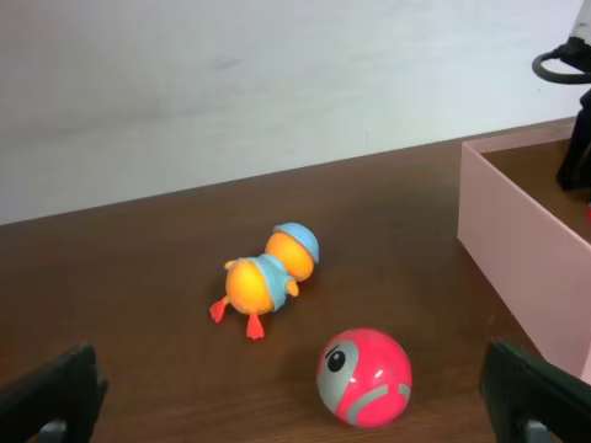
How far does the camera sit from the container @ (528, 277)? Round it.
0.27 metres
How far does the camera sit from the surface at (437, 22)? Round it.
0.54 metres
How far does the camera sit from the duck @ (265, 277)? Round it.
0.34 metres
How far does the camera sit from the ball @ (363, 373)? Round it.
0.22 metres
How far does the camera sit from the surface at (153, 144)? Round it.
0.60 metres
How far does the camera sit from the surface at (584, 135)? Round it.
0.32 metres
